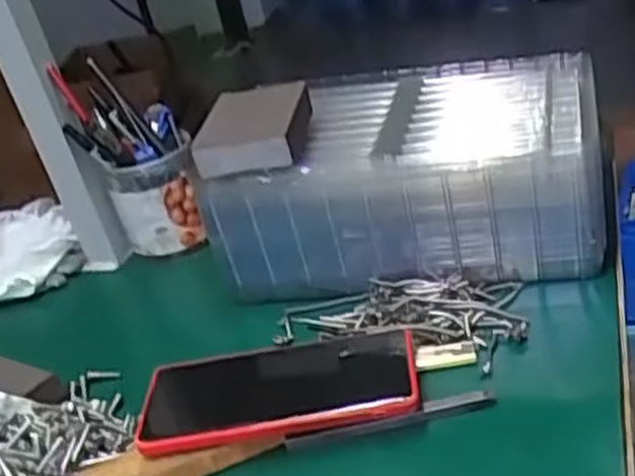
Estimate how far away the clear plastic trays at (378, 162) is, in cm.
64.3
